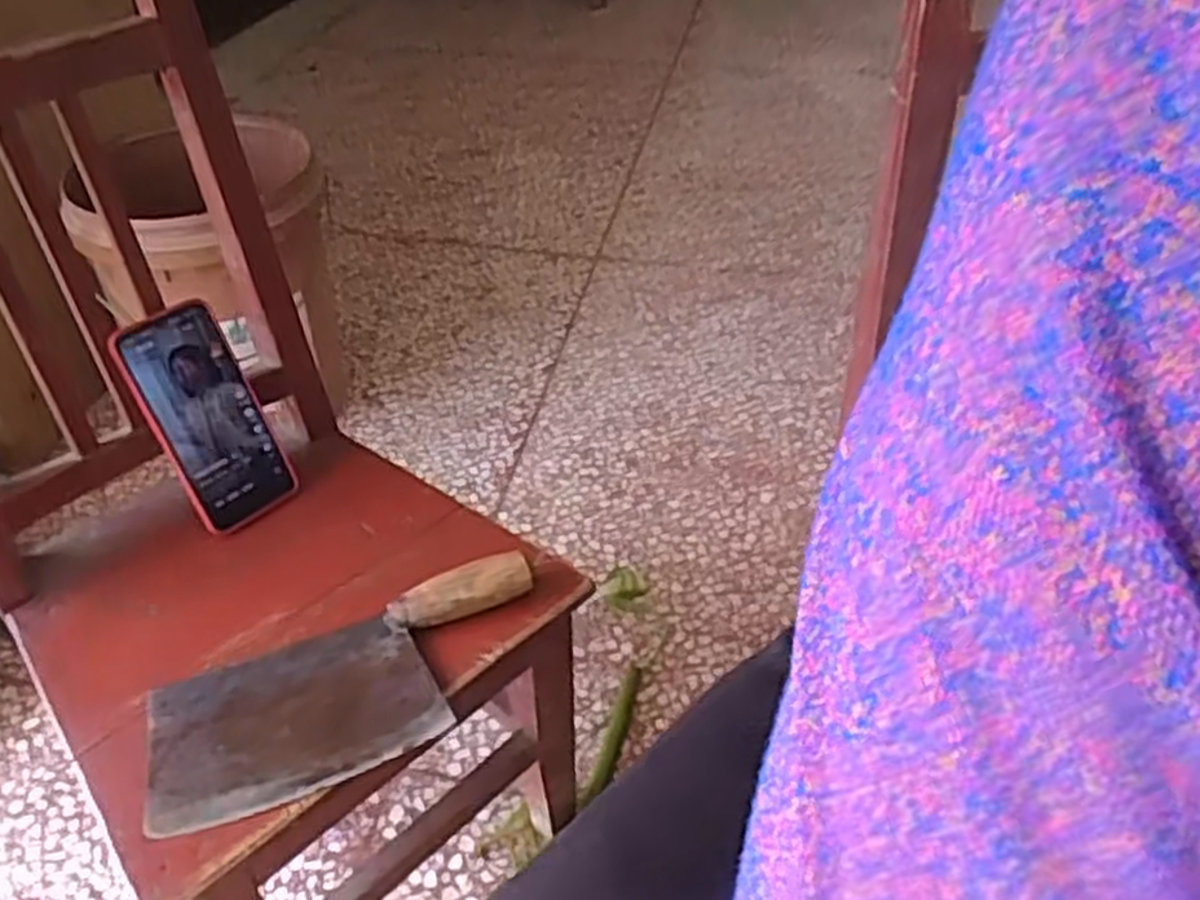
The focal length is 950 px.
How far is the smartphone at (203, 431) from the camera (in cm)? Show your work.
Edges: (152, 317), (259, 516)
Actual span parallel to the image plane ≈ 16.9 cm
Span in the image = √((259 - 152)² + (516 - 317)²) = 226 px
Depth = focal length × actual span / span in the image = 950 × 16.9 / 226 = 71.0 cm
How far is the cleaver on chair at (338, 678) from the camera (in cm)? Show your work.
Edges: (147, 742), (533, 586)
Actual span parallel to the image plane ≈ 25.3 cm
Span in the image = √((533 - 147)² + (742 - 586)²) = 416 px
Depth = focal length × actual span / span in the image = 950 × 25.3 / 416 = 57.8 cm
